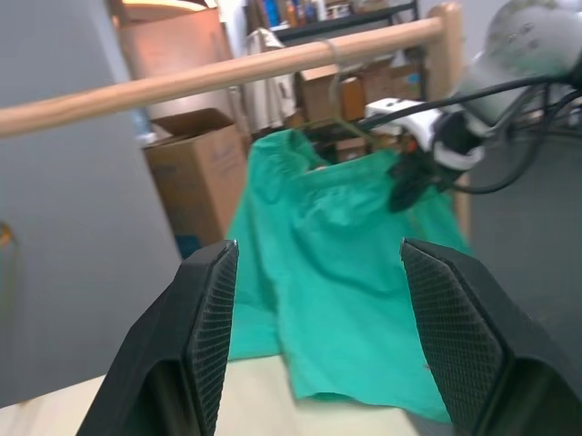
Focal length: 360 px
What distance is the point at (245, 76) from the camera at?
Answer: 34.8 centimetres
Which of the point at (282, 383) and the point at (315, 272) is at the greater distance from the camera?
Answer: the point at (315, 272)
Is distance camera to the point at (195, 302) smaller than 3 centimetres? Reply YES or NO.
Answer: NO
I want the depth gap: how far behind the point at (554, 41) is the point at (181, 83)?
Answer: 9.0 centimetres
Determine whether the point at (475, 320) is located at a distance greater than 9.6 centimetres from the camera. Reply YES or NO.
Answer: NO
